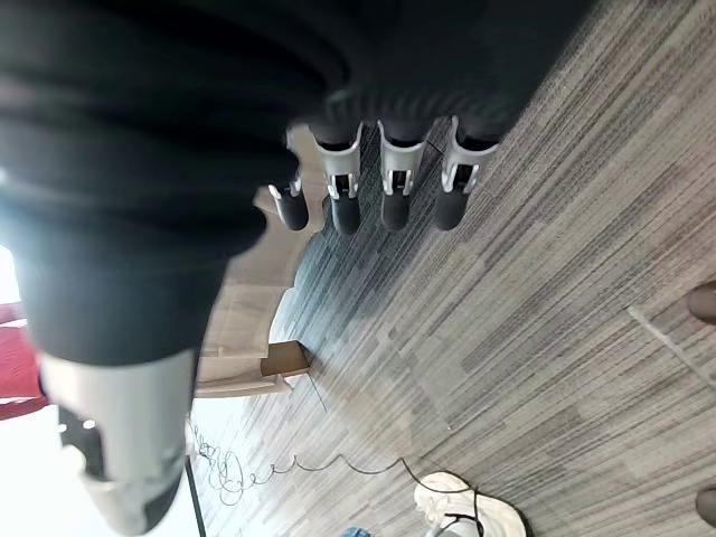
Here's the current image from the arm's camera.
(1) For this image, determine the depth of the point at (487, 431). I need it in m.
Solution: Around 0.752 m.
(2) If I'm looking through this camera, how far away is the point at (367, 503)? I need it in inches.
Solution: Its depth is about 42.7 in.
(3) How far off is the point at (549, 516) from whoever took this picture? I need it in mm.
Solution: 659 mm, roughly.
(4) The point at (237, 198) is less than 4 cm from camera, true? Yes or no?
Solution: no
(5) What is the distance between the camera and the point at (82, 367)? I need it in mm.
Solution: Roughly 60 mm from the viewpoint.
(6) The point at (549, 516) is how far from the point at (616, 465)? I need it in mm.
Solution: They're about 174 mm apart.
